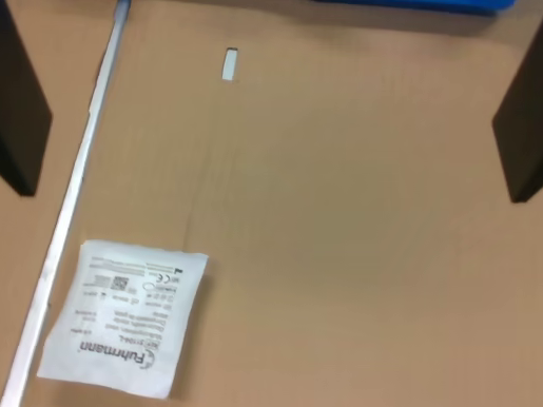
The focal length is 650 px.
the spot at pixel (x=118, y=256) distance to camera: 14.7 inches
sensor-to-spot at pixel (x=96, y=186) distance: 16.5 inches
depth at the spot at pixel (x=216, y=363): 14.8 inches
